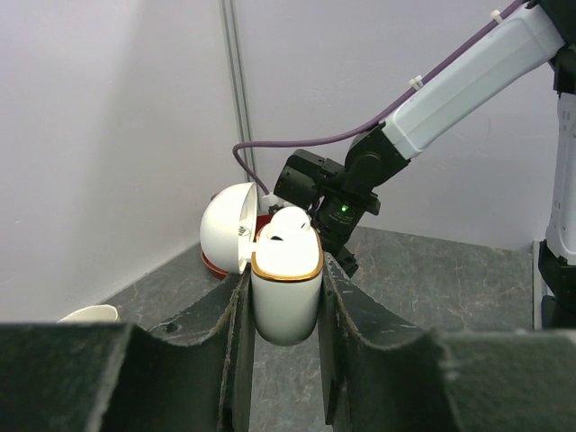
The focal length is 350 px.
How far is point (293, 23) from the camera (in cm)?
82.0
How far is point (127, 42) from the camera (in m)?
0.690
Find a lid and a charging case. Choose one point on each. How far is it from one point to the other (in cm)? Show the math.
Lid: pixel (229, 220), depth ~ 12.1 cm
Charging case: pixel (284, 254), depth ~ 11.3 cm
Difference in the image plane ~ 2.2 cm
Depth difference = 12.1 - 11.3 = 0.8 cm
Straight-line distance = sqrt(difference in the image plane**2 + depth difference**2) = sqrt(2.2**2 + 0.8**2) = 2.3 cm
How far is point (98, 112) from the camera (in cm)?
66.4
